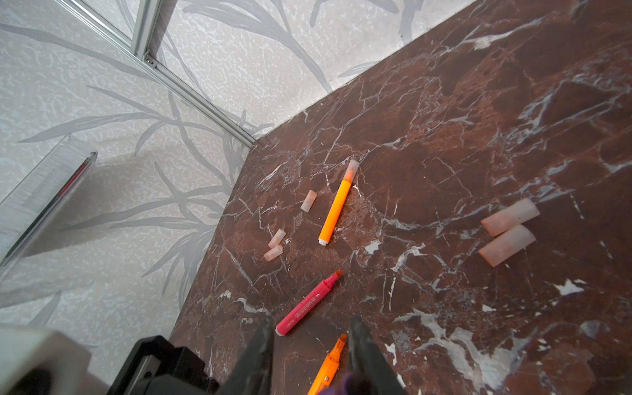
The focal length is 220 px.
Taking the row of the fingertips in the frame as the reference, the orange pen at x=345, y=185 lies above it.
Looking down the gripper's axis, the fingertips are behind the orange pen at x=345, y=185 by 252mm.
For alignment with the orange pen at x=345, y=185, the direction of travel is right.
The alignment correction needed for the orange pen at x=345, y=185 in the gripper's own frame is 62mm right and 49mm down.
